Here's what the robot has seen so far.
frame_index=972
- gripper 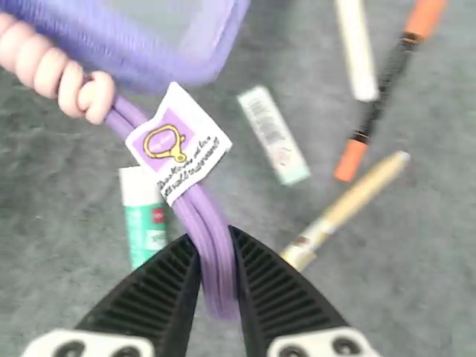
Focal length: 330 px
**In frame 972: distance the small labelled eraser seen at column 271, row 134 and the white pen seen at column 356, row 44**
About 7.8 centimeters

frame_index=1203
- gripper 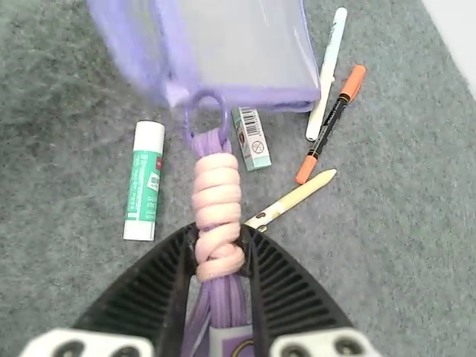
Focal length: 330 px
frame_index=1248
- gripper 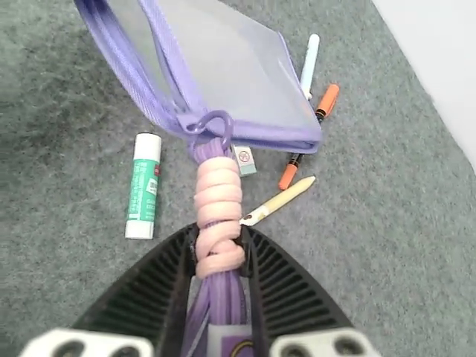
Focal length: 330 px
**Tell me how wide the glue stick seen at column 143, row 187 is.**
About 2.0 centimeters

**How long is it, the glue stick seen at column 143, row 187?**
About 8.1 centimeters

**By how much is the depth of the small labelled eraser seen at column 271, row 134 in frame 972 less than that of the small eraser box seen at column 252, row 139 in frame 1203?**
7.1 centimeters

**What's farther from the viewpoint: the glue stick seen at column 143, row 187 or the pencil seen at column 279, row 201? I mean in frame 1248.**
The pencil

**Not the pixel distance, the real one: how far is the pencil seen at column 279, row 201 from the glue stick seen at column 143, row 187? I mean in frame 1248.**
About 12.4 centimeters

